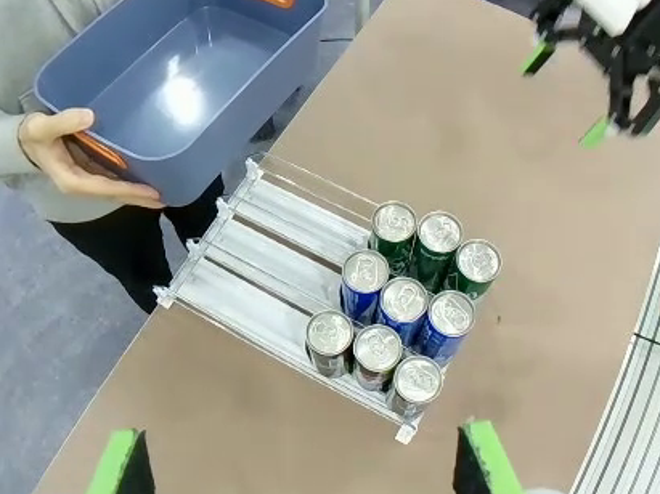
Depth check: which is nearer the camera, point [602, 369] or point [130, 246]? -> point [602, 369]
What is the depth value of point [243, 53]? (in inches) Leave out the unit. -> 25.3
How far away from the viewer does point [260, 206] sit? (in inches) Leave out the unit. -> 32.1
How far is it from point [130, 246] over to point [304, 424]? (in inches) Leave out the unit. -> 19.9
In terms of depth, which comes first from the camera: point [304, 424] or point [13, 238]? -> point [304, 424]
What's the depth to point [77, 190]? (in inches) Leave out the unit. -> 19.9
